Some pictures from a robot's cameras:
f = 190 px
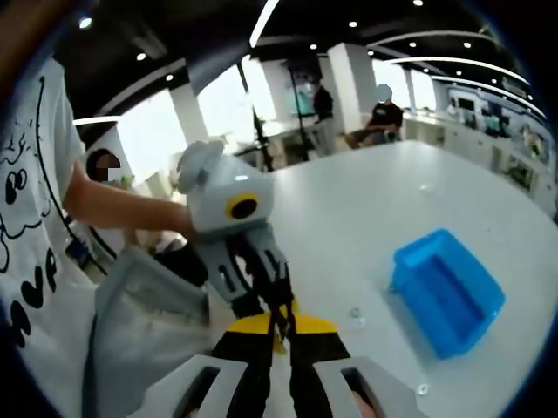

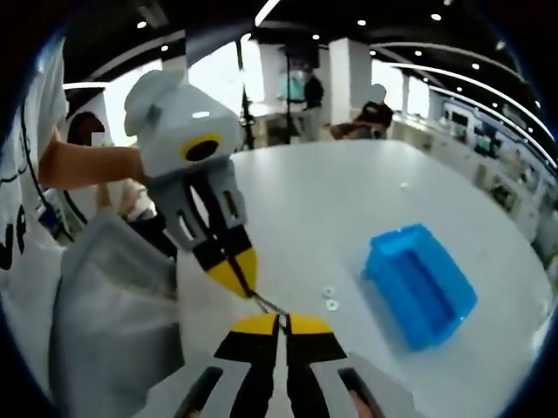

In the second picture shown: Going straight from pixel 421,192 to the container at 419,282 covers 13.3 in.
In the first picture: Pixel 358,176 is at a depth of 21.6 in.
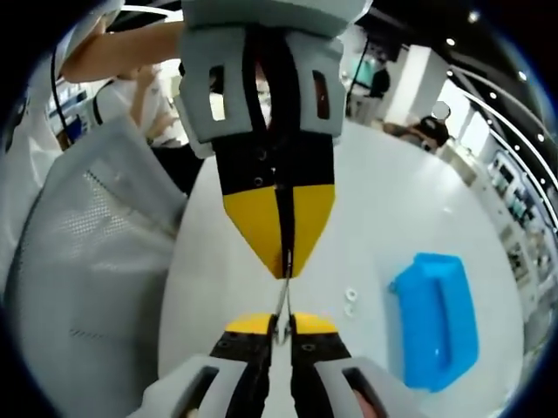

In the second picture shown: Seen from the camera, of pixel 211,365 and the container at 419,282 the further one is the container at 419,282.
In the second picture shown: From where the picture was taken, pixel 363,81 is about 105.2 in away.
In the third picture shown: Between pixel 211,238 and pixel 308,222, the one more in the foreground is pixel 308,222.
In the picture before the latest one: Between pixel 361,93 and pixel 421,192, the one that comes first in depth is pixel 421,192.
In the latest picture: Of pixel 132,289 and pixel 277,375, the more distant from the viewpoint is pixel 132,289.
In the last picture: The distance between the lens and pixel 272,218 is 2.9 in.
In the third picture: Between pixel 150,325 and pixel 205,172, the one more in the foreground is pixel 150,325.
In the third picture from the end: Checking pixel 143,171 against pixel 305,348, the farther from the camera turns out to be pixel 143,171.
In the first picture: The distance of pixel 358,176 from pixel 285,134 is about 60.6 in.
